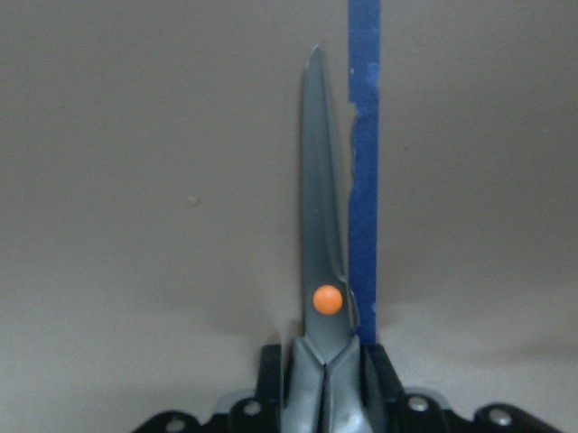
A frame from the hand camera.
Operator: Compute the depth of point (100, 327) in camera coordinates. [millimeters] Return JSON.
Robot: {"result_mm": 151}
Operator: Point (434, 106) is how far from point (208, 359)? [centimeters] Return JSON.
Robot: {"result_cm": 11.9}
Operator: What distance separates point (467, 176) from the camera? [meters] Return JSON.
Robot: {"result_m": 0.141}
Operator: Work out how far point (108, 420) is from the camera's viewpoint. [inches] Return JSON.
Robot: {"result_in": 6.3}
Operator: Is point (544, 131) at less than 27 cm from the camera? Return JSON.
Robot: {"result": true}
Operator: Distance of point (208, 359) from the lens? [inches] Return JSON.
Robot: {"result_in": 6.1}
